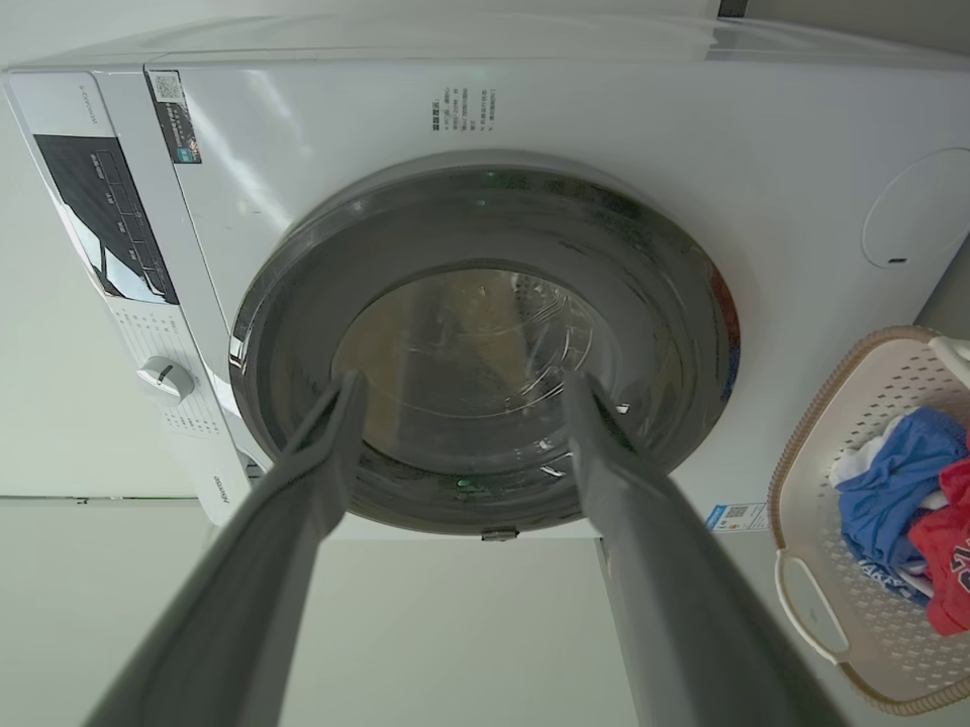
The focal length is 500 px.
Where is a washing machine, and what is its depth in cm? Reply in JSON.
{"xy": [472, 203], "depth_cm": 35.7}
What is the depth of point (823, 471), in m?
0.525
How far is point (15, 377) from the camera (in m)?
1.308
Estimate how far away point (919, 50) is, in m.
0.436
